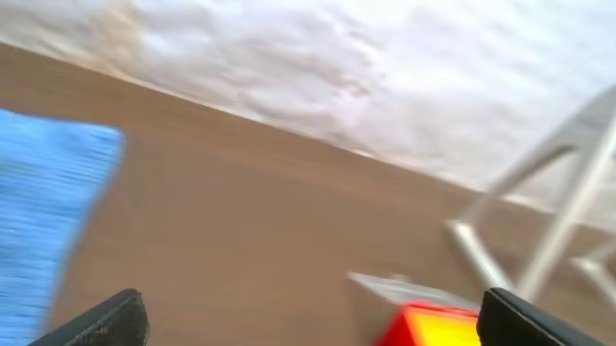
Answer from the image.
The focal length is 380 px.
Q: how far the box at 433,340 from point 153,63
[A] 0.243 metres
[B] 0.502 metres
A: [B] 0.502 metres
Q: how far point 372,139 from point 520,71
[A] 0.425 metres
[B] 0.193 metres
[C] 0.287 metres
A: [C] 0.287 metres
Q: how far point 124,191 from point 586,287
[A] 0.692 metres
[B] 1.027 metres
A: [A] 0.692 metres
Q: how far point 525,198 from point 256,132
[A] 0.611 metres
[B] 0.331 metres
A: [A] 0.611 metres
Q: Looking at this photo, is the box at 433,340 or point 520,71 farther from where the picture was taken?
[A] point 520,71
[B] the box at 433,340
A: [A] point 520,71
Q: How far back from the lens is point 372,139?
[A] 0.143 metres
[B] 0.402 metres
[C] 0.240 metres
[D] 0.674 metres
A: [D] 0.674 metres
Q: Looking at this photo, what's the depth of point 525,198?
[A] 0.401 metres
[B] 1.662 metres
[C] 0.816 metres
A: [C] 0.816 metres
